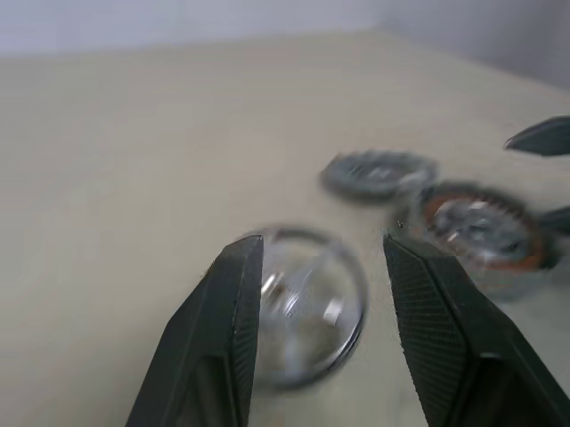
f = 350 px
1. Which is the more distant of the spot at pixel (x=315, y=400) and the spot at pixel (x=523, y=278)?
the spot at pixel (x=523, y=278)
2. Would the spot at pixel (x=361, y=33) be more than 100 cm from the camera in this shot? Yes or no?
no
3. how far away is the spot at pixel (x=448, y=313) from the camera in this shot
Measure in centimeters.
6.5 cm
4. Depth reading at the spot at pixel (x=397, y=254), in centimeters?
9.2 cm
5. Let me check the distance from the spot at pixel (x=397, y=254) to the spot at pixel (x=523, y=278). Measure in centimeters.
14.6 cm
